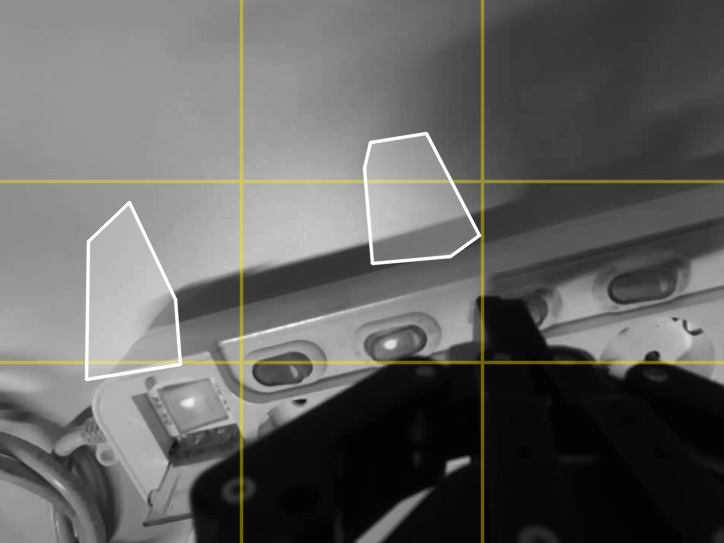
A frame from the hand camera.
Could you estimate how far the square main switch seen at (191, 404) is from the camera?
Estimated at 21.0 cm.
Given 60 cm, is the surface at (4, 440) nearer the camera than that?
Yep.
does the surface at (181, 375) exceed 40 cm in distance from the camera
Nope.
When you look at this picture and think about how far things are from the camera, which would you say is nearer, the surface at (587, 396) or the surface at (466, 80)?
It's the surface at (587, 396).
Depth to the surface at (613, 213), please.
The depth is 19.2 cm.
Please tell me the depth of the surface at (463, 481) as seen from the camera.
Around 9.0 cm.
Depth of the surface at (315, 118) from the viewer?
The camera is 19.7 cm from the surface at (315, 118).
